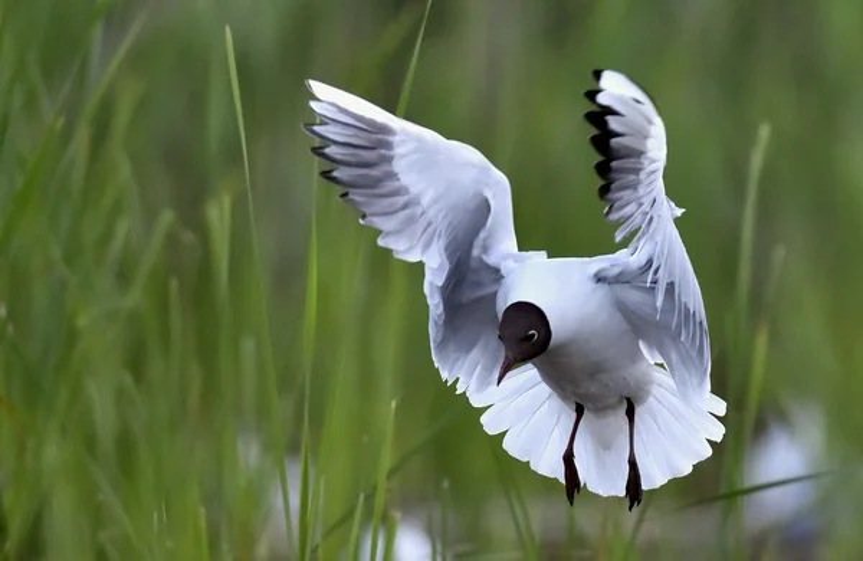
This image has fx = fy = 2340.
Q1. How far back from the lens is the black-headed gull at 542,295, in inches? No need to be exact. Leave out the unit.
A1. 75

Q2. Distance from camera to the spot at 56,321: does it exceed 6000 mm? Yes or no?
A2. no

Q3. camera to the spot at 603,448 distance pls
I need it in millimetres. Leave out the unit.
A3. 2140

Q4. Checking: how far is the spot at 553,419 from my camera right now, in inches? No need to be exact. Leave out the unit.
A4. 87

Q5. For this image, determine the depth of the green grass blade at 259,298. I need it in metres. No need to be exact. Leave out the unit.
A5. 2.08

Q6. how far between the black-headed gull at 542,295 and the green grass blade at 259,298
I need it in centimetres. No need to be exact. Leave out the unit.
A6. 31

